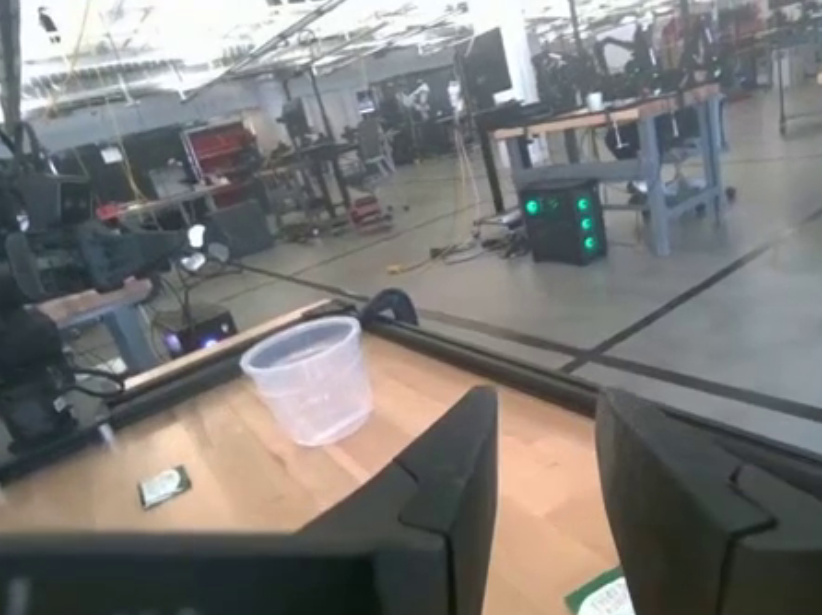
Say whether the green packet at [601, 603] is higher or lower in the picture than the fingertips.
lower
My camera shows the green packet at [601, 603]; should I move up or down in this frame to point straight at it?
down
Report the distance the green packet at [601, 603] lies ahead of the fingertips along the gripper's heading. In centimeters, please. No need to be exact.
13 centimetres
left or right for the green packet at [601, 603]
right
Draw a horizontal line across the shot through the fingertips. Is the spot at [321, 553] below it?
yes
